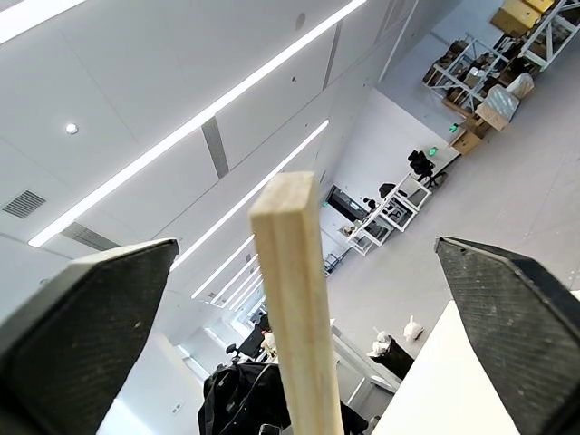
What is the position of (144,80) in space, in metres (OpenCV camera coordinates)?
(-1.113, -1.079, 1.970)

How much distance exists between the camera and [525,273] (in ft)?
0.21

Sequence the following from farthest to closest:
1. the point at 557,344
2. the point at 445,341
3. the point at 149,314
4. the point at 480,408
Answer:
the point at 445,341 → the point at 480,408 → the point at 149,314 → the point at 557,344

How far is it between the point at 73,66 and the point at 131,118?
473 mm

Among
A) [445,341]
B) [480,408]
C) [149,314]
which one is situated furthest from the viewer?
[445,341]

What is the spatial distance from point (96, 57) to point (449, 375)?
234.6 cm

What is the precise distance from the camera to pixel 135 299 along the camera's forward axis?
0.07 m

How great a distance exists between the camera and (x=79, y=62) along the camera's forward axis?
5.342 ft

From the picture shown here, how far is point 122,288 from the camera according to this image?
0.234ft

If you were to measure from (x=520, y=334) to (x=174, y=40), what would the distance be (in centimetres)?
253.7

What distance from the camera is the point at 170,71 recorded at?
207.7 cm

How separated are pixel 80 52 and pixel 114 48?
0.20 meters

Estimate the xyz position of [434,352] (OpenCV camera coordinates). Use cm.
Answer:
(31.8, 28.9, 65.6)

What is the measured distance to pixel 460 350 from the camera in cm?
58.8

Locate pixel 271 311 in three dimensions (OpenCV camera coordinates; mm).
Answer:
(-7, 19, 65)

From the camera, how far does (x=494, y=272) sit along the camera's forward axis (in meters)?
0.07

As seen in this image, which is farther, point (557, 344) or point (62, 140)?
point (62, 140)

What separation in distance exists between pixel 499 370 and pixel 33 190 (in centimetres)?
260.3

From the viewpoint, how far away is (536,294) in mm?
62

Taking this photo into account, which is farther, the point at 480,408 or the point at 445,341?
the point at 445,341

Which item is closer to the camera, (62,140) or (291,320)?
(291,320)

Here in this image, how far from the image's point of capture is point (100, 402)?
2.59 inches

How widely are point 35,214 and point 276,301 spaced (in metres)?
2.67
